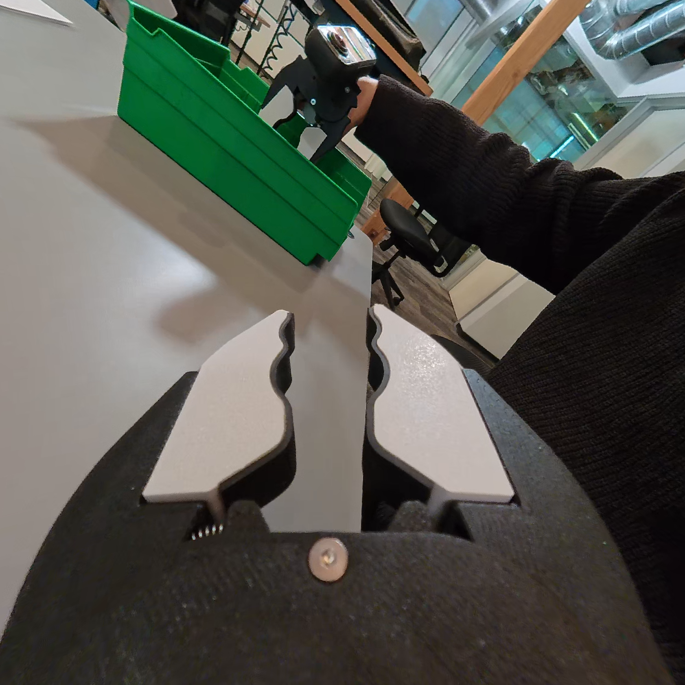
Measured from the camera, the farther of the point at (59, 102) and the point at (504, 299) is the point at (504, 299).
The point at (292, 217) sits 378 mm from the camera.
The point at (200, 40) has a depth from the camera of 395 mm.
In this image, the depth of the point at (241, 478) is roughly 65 mm.
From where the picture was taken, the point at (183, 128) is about 342 mm away.
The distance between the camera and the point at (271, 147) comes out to 336 mm.
